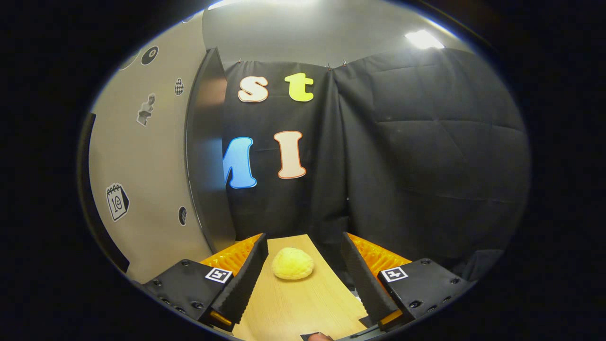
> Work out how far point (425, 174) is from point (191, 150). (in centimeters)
Around 84.3 centimeters.
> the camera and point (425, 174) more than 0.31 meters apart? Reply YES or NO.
YES.
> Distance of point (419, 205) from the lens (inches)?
Around 21.3 inches.
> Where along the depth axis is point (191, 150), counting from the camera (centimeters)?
Around 27.6 centimeters.
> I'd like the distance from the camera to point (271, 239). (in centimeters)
Around 76.0 centimeters.
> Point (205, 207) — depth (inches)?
Around 13.1 inches.
